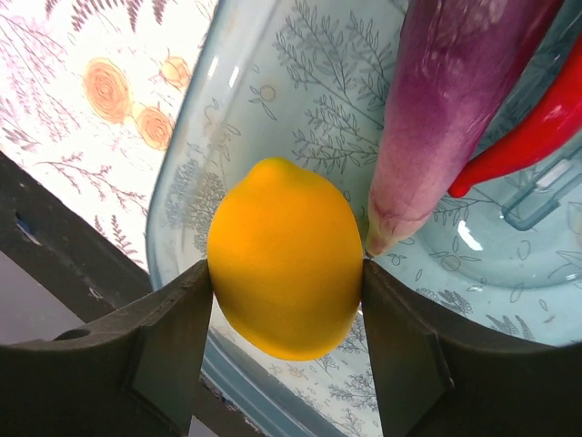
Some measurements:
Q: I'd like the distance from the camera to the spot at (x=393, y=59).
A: 6.3 inches
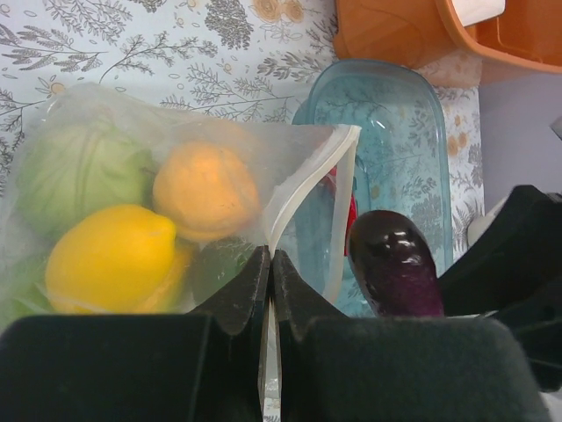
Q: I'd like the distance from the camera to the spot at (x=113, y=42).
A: 12.5 inches
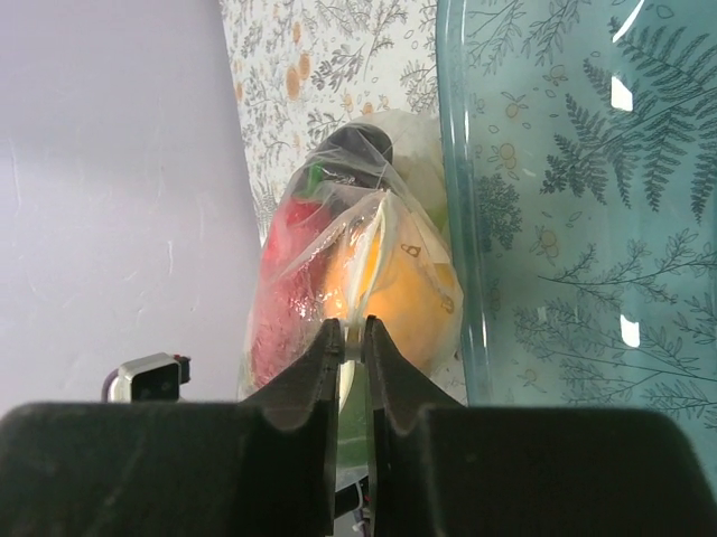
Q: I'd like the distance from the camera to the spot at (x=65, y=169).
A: 25.6 inches
